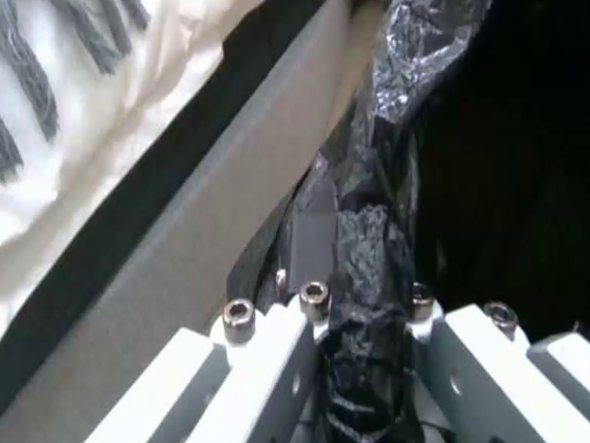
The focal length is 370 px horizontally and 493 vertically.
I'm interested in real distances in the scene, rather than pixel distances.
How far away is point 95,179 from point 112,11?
0.411 feet

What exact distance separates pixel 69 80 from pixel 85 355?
22.8 cm

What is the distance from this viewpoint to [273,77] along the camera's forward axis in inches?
26.73

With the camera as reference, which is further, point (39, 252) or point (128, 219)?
point (128, 219)

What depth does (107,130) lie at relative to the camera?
1.248 ft

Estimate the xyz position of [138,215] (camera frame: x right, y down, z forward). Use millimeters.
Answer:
(-190, -6, 466)

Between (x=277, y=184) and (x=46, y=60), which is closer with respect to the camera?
(x=46, y=60)

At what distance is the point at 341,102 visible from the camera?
91.5 centimetres

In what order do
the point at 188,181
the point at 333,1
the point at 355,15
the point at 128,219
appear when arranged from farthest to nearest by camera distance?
the point at 355,15
the point at 333,1
the point at 188,181
the point at 128,219

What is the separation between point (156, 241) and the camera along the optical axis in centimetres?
48.5

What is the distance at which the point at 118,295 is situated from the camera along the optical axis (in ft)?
1.480

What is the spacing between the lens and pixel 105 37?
35.7 centimetres

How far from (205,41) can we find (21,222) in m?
0.279

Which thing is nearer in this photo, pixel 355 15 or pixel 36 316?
pixel 36 316

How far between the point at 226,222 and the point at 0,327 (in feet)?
1.030

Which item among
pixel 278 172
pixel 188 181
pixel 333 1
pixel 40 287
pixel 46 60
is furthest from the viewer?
pixel 333 1

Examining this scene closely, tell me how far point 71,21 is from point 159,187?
0.189 metres

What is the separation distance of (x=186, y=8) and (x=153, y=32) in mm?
57

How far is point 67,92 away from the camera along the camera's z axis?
0.329m

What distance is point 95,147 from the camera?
1.213 feet

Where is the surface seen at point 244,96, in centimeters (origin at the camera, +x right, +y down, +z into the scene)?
(-8.3, -15.7, 62.1)

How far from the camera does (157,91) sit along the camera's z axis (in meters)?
0.445

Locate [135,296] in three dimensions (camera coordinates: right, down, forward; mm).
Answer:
(-195, 69, 471)
